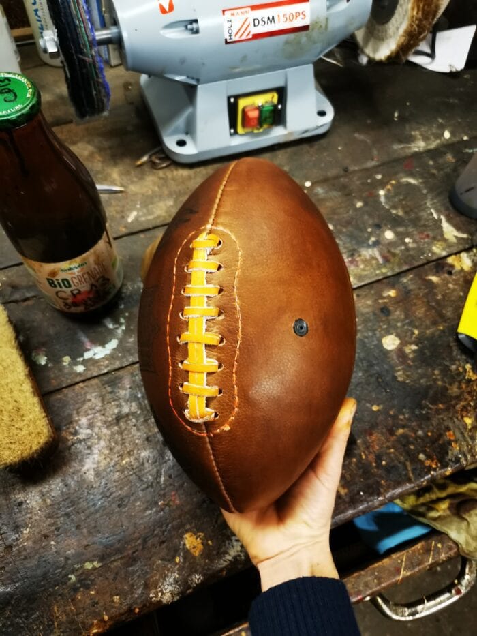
real length of the yellow lace on football at x=199, y=330 = 14 cm.
the yellow lace on football at x=199, y=330 grip opening = 3 cm.
the yellow switch housing grip opening = 5 cm.
width of the brown leather football at x=247, y=332 = 17 cm.
dist the dark navy sweater sleeve at x=304, y=609 to the yellow lace on football at x=199, y=330 = 26 cm.
estimated depth of the bottle label = 65 cm.
length (the brown leather football at x=247, y=332) = 27 cm.
